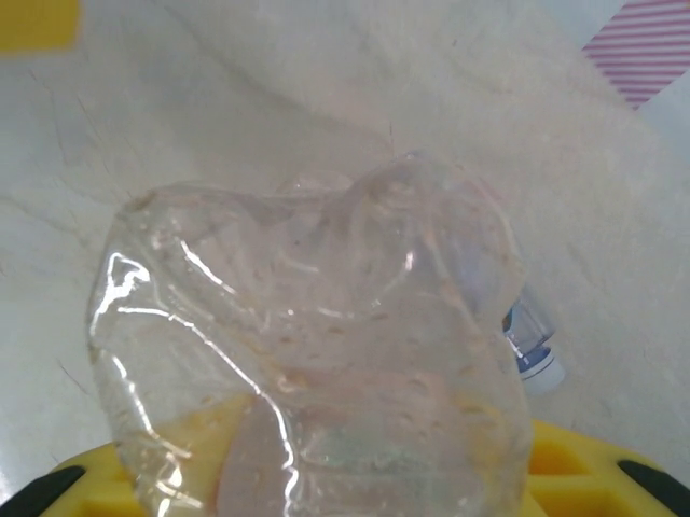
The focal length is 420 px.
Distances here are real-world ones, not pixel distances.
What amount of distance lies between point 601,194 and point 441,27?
219mm

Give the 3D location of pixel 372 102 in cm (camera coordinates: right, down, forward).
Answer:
(2.8, -13.5, 36.3)

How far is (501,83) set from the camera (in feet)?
1.323

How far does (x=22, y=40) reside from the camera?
0.112m

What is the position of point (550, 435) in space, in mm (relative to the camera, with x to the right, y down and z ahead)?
(35, 29, 70)

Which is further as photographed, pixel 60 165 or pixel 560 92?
pixel 560 92

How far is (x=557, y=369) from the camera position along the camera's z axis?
271 millimetres

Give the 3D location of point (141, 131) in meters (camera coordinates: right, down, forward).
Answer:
(-0.146, -0.094, 0.310)

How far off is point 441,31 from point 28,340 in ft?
1.388

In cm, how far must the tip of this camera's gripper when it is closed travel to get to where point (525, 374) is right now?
21.3

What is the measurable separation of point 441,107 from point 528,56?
13.0cm

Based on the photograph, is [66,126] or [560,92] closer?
[66,126]

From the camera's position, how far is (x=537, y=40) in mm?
434

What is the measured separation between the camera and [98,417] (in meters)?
0.245

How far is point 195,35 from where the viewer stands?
347mm

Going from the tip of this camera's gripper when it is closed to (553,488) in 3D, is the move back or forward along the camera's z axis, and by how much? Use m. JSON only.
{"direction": "back", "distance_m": 0.035}

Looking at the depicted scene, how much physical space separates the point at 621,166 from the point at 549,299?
172 millimetres

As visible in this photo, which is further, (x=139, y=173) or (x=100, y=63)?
(x=100, y=63)

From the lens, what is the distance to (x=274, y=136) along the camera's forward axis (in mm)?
332

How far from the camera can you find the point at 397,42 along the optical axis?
391mm

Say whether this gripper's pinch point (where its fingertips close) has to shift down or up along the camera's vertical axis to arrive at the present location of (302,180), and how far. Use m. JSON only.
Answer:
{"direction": "up", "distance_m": 0.096}

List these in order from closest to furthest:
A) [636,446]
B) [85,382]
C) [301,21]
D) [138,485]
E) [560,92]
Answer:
[138,485] < [85,382] < [636,446] < [301,21] < [560,92]

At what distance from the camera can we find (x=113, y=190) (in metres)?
0.291

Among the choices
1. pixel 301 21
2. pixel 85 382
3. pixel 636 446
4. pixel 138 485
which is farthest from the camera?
pixel 301 21

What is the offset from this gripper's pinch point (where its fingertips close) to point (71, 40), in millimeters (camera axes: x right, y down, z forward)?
(-80, -99, 30)

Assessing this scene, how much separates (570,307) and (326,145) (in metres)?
0.236

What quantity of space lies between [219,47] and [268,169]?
0.392 feet
